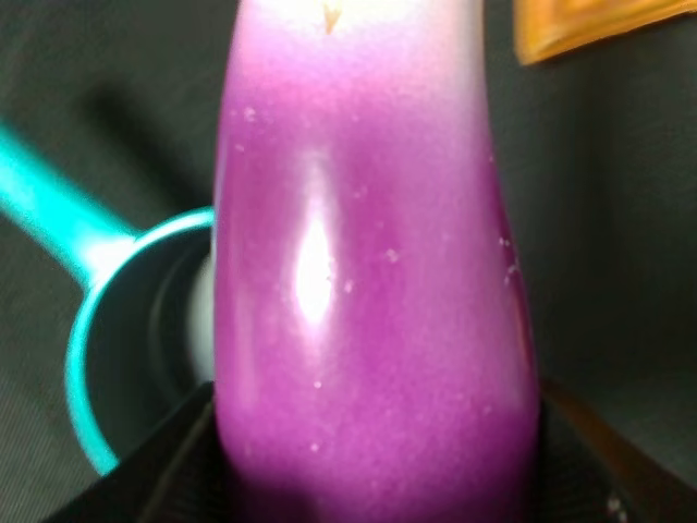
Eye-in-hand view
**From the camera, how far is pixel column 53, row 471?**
~27.1 cm

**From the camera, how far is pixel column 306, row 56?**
~8.4 cm

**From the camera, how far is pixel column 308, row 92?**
~8.3 cm

